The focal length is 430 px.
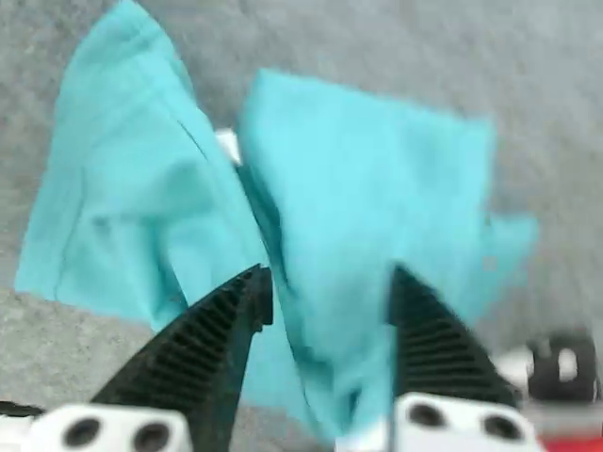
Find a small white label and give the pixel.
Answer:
(227, 145)

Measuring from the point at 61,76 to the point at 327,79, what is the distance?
0.361 ft

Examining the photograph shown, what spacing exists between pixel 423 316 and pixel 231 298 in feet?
0.169

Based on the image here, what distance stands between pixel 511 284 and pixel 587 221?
1.87 inches

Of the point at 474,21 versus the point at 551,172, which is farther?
the point at 551,172

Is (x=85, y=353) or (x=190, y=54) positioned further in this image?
(x=85, y=353)

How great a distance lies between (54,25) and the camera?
0.170 m

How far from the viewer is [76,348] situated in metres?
0.232

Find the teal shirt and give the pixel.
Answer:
(367, 188)

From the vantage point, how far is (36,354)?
23.3 cm

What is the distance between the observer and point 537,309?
232mm

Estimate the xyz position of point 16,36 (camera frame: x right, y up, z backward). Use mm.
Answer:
(-112, 74, -171)

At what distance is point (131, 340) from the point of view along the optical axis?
0.757 ft

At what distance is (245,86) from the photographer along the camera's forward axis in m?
0.181

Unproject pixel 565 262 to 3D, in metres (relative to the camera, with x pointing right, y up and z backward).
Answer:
(0.138, -0.021, -0.221)

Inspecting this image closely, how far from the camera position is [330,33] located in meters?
0.175

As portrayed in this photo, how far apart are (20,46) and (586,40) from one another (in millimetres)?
233

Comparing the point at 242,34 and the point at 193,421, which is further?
the point at 242,34

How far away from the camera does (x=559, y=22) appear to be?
17.6 centimetres
